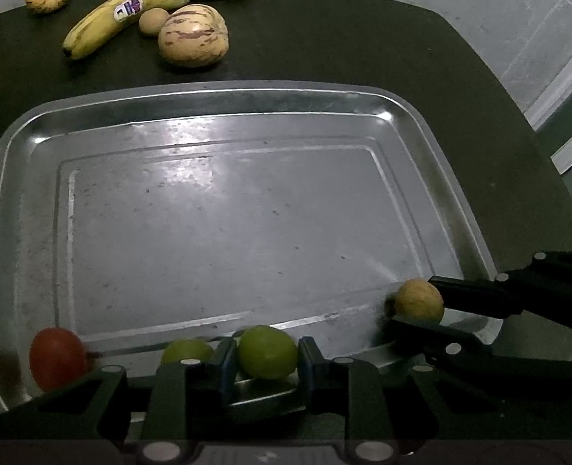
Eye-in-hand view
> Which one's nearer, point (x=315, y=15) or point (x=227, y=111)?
Point (x=227, y=111)
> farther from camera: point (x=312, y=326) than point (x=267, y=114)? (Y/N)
N
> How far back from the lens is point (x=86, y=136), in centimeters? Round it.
20 centimeters
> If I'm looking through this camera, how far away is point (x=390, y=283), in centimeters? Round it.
21 centimeters
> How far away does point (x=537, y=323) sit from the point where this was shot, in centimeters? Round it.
23 centimeters
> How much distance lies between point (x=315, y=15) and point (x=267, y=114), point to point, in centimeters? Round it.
19 centimeters
